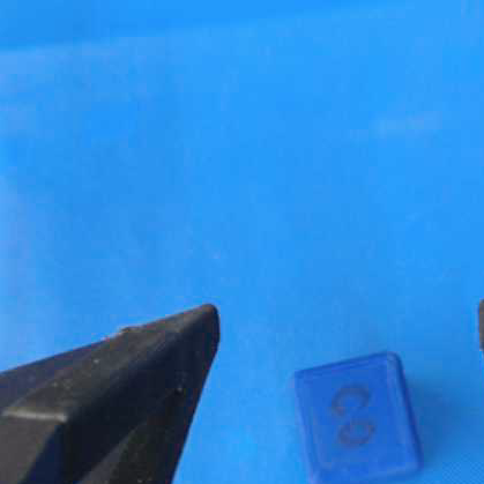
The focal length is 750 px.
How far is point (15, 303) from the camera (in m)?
0.324
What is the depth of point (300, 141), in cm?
34.0
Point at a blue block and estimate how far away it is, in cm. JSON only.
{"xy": [356, 418], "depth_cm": 25.6}
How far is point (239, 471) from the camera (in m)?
0.293
